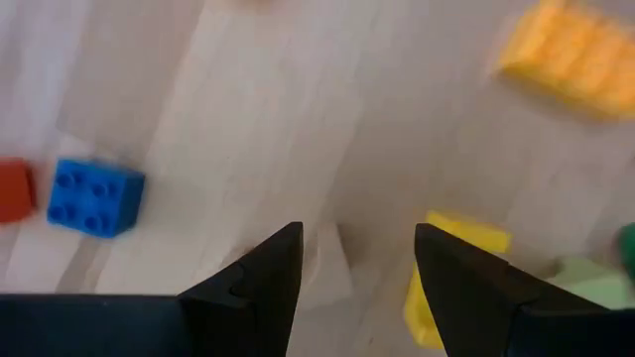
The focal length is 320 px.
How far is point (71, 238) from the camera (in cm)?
16.9
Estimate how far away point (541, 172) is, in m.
0.168
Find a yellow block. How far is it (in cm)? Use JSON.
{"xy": [481, 234], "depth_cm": 14.4}
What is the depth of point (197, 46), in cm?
15.8
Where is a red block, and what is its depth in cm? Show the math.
Location: (16, 189)
Opposite edges: (17, 159), (17, 220)
Size in the image = 220 − 159 = 61 px
Actual size ≈ 3.1 cm
Depth = focal length × actual size / size in the image = 320 × 3.1 / 61 = 16.3 cm
